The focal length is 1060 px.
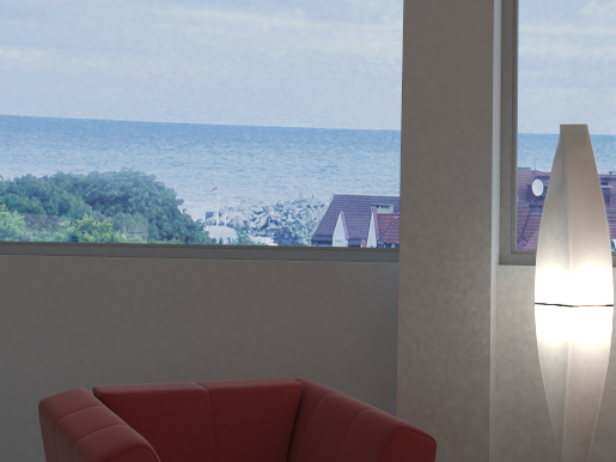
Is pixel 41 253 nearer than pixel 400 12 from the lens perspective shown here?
No

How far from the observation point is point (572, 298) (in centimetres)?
409

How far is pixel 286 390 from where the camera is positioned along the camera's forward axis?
13.7 feet

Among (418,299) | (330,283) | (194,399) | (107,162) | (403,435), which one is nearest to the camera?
(403,435)

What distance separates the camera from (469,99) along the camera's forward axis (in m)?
4.52

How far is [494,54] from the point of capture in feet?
14.9

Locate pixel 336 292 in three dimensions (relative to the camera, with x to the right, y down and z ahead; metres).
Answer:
(0.13, 0.28, 4.88)

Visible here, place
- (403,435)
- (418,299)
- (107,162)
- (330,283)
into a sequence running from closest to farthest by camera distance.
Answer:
(403,435), (418,299), (330,283), (107,162)

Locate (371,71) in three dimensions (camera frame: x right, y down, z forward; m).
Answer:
(0.30, -0.76, 4.99)

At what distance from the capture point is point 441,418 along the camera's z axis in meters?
4.53

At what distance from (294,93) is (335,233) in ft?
2.31

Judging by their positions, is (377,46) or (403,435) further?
(377,46)

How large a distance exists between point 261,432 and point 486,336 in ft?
3.45

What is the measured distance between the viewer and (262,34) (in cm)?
515

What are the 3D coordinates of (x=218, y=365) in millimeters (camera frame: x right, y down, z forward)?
(-408, 617, 5036)

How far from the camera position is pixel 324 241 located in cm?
503

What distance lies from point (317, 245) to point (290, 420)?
1.12 meters

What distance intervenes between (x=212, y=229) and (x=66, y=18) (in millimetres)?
1339

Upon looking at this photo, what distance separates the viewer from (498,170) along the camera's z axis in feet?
15.4

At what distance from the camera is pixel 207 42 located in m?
5.24

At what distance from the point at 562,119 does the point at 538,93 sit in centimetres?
16

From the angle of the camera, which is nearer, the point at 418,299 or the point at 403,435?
the point at 403,435

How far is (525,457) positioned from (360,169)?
1.50 meters
